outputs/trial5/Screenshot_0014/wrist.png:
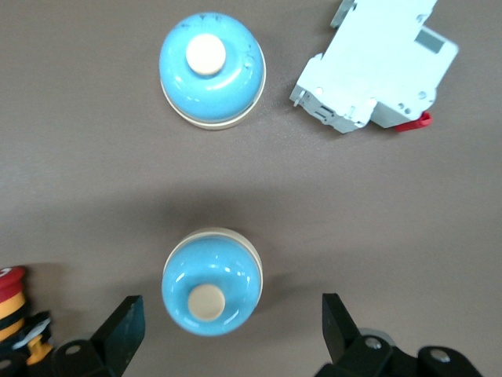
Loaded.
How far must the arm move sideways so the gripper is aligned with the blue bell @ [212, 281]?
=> 1.1 cm left
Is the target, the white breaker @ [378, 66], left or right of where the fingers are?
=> right
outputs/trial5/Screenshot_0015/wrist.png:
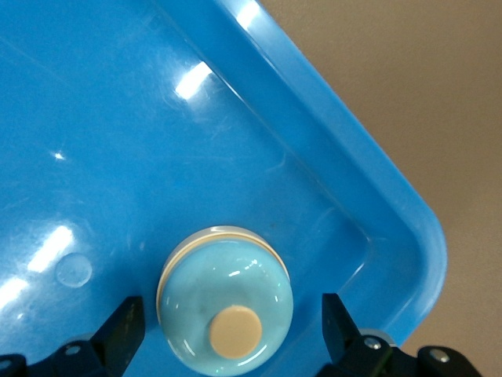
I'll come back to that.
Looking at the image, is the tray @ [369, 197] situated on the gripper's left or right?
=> right
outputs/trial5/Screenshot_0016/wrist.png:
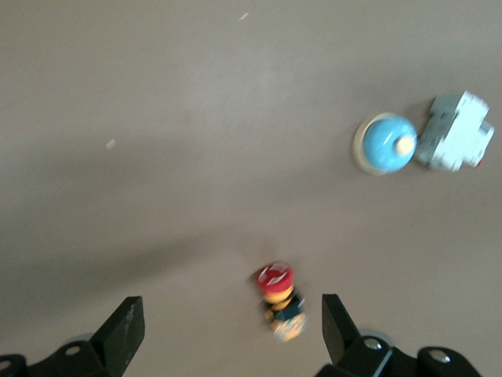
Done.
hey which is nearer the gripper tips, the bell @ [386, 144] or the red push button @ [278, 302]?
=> the red push button
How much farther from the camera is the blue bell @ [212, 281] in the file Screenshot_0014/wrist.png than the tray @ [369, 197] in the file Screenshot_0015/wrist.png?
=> 2.2 cm
